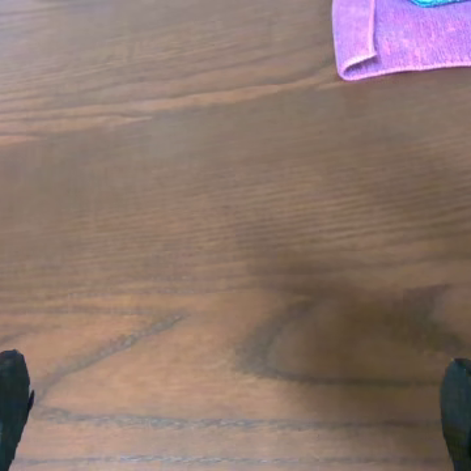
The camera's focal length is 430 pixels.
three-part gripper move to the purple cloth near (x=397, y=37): right: 0.13 m, up: 0.07 m, forward: 0.31 m
